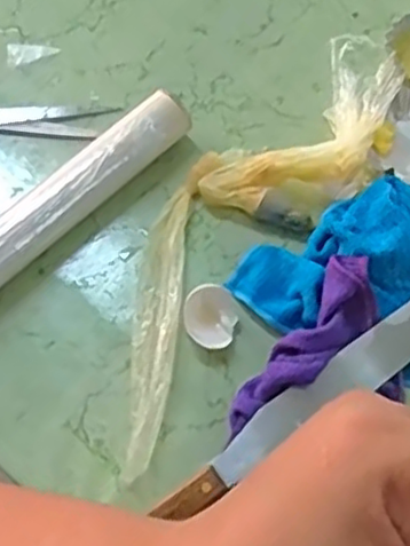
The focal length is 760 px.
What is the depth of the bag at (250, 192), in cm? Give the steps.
Edges: (393, 55), (130, 398)
Physical size ≈ 35.4 cm
Size in pixels = √((393 − 130)² + (398 − 55)²) = 432 px
Depth = focal length × physical size / size in pixels = 760 × 35.4 / 432 = 62.3 cm
